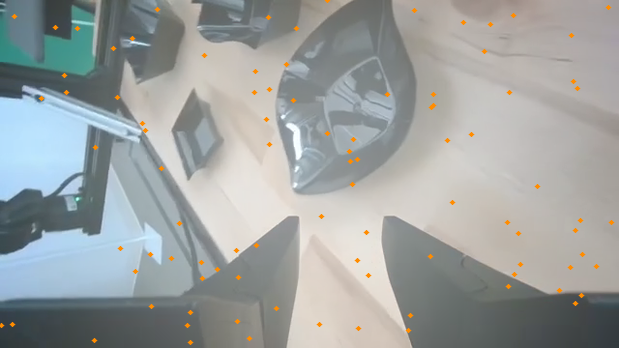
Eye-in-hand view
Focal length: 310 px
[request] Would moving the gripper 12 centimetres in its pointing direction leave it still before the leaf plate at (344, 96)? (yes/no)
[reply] no
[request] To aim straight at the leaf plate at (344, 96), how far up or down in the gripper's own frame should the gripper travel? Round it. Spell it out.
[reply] up four centimetres
